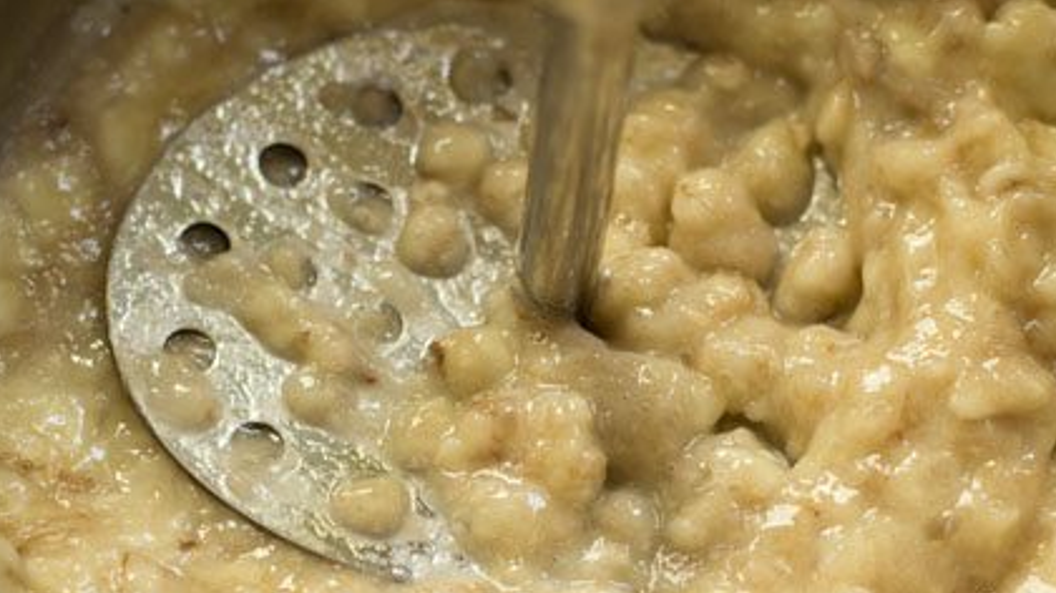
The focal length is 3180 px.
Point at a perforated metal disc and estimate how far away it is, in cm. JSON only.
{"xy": [330, 270], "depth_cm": 39.3}
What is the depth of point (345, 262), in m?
0.394
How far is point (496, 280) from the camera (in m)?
0.395
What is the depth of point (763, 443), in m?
0.382
